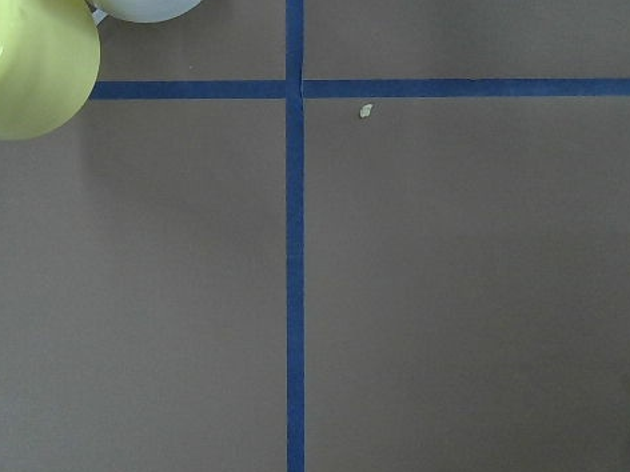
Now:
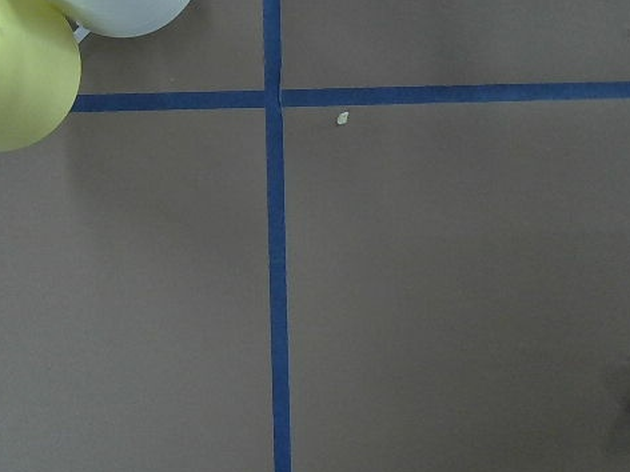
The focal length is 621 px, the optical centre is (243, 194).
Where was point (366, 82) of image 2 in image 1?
[391, 73]
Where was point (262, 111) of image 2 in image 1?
[282, 102]
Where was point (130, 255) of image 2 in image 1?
[143, 248]
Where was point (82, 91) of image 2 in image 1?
[100, 78]
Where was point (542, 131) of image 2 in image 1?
[571, 128]
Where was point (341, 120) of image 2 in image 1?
[364, 113]
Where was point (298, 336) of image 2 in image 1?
[314, 334]
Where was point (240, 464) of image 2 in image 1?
[253, 463]
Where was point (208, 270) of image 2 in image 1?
[224, 264]
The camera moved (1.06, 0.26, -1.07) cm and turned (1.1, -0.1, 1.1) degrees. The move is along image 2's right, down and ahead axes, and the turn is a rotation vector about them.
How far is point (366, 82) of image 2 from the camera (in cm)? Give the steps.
In image 1: (391, 73)
Lens distortion: small
Corrected for the turn = (391, 73) rotated by (-1.1, 0.1, -1.1) degrees = (389, 82)
Parallax in x = 389 − 366 = 23 px
Pixels from centre = 389 − 243 = 146 px
Depth = (focal length × move right − pixels from centre × move ahead) ÷ parallax = (621 × 1.06 − 146 × (-1.07)) ÷ 23 = (658.26 − (-156.22)) ÷ 23 = 814.48 ÷ 23 = 35.4 cm
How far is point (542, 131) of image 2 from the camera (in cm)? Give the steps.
In image 1: (571, 128)
Lens distortion: small
Corrected for the turn = (571, 128) rotated by (-1.1, 0.1, -1.1) degrees = (571, 134)
Parallax in x = 571 − 542 = 29 px
Pixels from centre = 571 − 243 = 328 px
Depth = (focal length × move right − pixels from centre × move ahead) ÷ parallax = (621 × 1.06 − 328 × (-1.07)) ÷ 29 = (658.26 − (-350.96)) ÷ 29 = 1009.22 ÷ 29 = 34.8 cm
